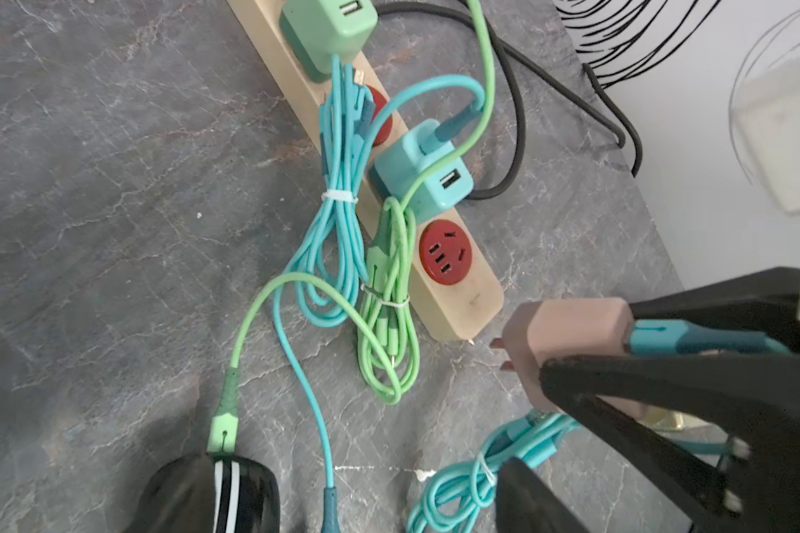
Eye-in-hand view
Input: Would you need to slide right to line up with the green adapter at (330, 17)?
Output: No.
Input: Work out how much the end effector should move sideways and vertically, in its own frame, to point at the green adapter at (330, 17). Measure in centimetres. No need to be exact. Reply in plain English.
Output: The sideways and vertical offset from the gripper's axis to the green adapter at (330, 17) is 1 centimetre to the left and 8 centimetres up.
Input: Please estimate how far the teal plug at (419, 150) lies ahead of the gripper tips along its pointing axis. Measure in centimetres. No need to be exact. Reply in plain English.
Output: For the fingertips to be even with the teal plug at (419, 150), the arm must advance 13 centimetres.
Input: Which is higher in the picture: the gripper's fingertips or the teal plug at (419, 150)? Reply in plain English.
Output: The teal plug at (419, 150) is higher in the picture.
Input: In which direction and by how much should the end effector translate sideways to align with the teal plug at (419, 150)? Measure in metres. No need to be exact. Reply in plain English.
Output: The off-center distance of the teal plug at (419, 150) from the gripper centerline is 0.03 metres to the right.
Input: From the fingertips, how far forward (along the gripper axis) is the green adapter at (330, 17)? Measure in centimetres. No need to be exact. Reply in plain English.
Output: Counting only the direction the gripper points, the green adapter at (330, 17) is ahead of the jaw tips by 15 centimetres.
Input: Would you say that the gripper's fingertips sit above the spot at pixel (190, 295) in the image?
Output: No.
